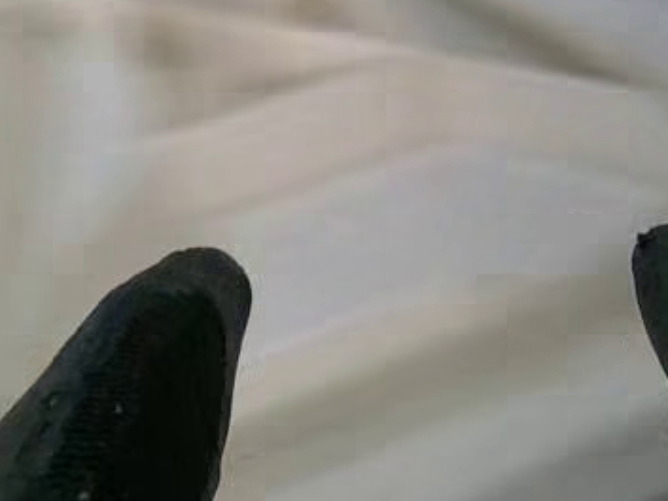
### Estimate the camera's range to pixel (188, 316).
85 mm

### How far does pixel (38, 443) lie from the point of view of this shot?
66 mm

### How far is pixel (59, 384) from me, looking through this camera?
70 mm

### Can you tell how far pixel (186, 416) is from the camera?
78 mm

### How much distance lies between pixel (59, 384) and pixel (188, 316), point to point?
17 mm

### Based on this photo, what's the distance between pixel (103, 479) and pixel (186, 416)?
14 mm

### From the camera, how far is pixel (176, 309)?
83 mm

